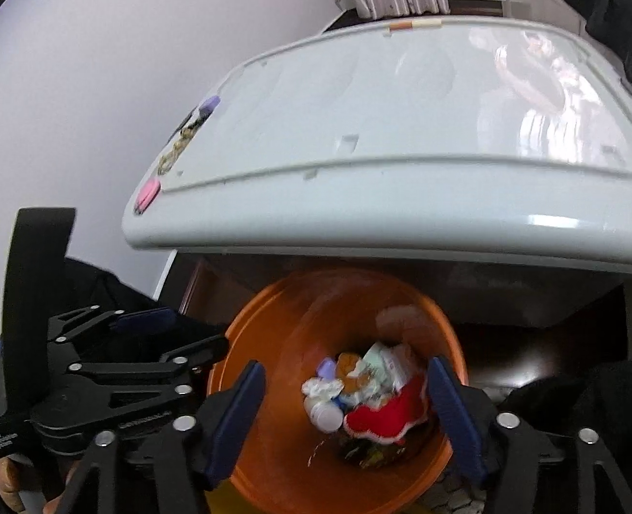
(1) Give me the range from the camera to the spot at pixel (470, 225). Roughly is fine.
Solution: Seen from the camera, the spot at pixel (470, 225) lies at a depth of 0.16 m.
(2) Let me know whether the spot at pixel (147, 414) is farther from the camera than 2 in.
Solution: yes
